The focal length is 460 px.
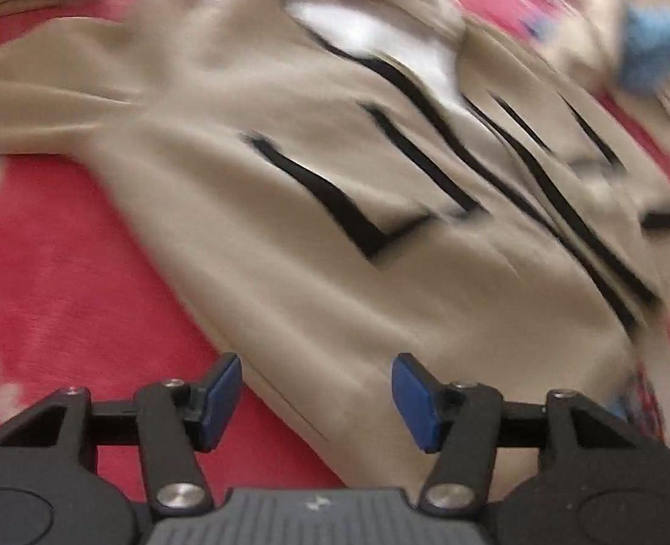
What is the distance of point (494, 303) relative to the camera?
256 millimetres

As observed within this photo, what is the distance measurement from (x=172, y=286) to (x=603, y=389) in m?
0.26

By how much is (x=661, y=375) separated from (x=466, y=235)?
199mm

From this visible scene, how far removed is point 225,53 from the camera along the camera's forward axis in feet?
1.14

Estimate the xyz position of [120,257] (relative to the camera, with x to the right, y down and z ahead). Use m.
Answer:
(-0.111, -0.007, 0.219)

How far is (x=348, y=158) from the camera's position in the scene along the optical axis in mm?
308

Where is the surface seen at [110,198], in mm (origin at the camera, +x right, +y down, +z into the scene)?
(-127, -41, 236)

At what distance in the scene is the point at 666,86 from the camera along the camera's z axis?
0.55m

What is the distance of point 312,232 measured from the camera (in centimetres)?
25.4

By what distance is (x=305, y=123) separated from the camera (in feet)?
1.03

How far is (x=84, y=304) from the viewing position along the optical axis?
199 mm

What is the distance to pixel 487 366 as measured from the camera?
0.769 feet

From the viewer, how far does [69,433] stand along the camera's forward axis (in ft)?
0.24

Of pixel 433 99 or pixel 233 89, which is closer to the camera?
pixel 233 89

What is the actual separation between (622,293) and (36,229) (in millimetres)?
393

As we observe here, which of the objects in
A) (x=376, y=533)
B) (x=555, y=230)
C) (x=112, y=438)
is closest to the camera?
(x=376, y=533)

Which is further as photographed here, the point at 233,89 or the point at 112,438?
the point at 233,89

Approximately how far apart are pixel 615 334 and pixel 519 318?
3.45 inches

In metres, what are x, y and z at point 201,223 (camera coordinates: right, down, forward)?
(-0.070, -0.026, 0.234)

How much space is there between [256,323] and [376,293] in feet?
0.23

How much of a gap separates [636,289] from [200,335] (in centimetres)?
30.9

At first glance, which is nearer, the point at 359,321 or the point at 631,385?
the point at 359,321

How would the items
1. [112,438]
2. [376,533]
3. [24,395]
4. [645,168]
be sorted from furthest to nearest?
[645,168]
[24,395]
[112,438]
[376,533]
